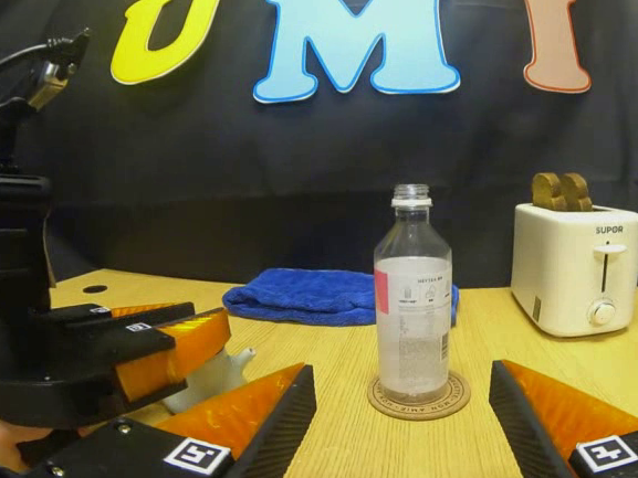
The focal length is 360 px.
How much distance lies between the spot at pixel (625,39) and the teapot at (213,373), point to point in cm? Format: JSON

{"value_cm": 93.3}

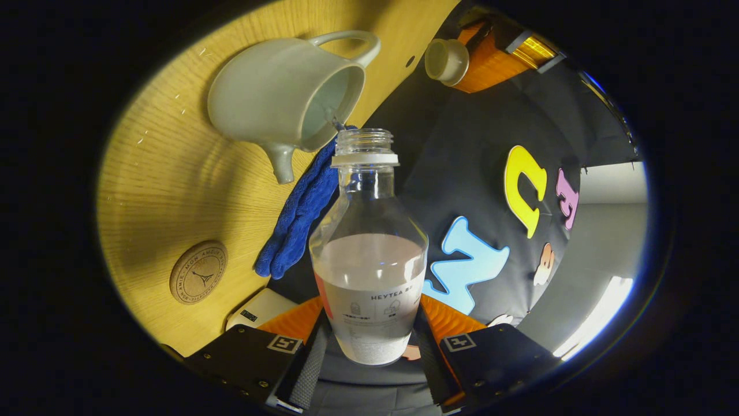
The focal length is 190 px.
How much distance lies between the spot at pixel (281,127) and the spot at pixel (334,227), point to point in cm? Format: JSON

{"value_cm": 5.8}

